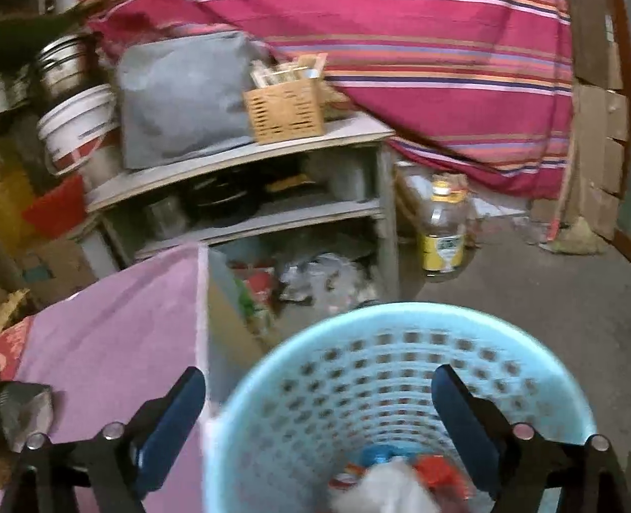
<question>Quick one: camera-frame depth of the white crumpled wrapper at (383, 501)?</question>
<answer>The white crumpled wrapper at (383, 501) is at a depth of 22.6 cm.</answer>
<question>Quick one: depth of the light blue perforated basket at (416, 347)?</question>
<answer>The light blue perforated basket at (416, 347) is at a depth of 25.1 cm.</answer>
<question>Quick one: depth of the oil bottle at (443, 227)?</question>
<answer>The oil bottle at (443, 227) is at a depth of 92.4 cm.</answer>
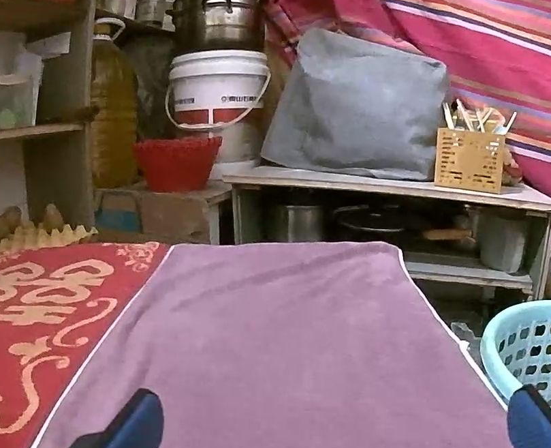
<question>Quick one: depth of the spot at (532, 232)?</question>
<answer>The spot at (532, 232) is at a depth of 81.6 cm.</answer>
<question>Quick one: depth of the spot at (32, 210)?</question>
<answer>The spot at (32, 210) is at a depth of 105.2 cm.</answer>
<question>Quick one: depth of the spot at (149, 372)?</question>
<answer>The spot at (149, 372) is at a depth of 31.2 cm.</answer>
